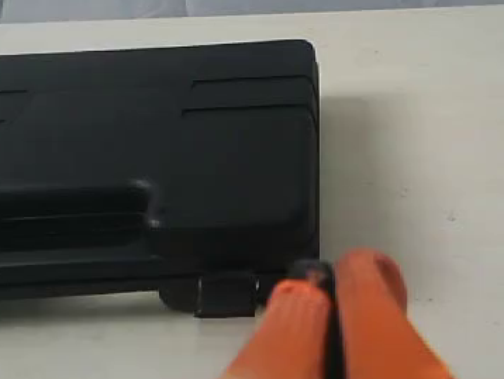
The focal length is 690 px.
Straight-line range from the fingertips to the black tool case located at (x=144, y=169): 11.0 in.
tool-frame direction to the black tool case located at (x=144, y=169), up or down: Down.
